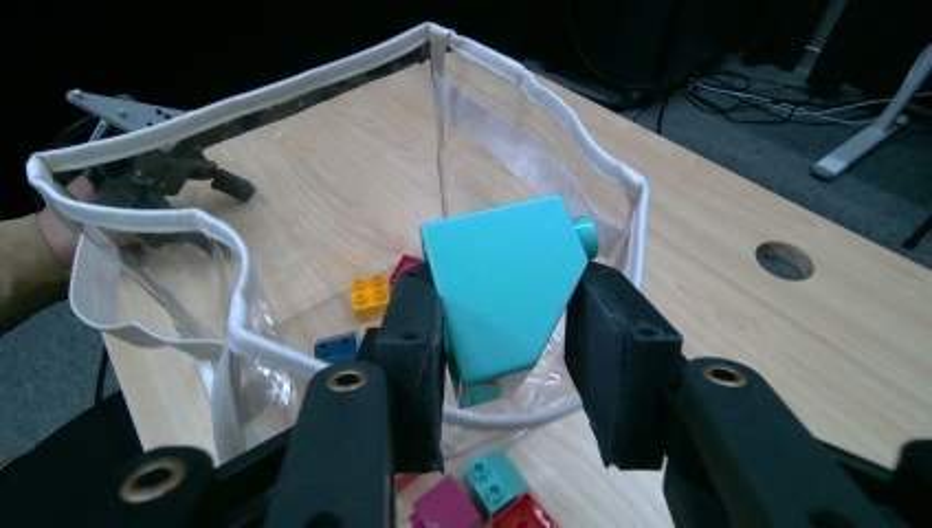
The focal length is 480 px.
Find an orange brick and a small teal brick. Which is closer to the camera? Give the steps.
Orange brick: at (370, 295), depth ≈ 40.3 cm
Small teal brick: at (491, 480), depth ≈ 29.1 cm
Depths: 29.1 < 40.3
Answer: small teal brick
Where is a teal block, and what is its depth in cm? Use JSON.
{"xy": [504, 287], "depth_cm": 9.5}
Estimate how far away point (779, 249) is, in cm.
45.9
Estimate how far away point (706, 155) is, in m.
1.64
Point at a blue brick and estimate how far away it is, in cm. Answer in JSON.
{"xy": [335, 346], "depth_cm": 35.8}
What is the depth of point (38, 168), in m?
0.22
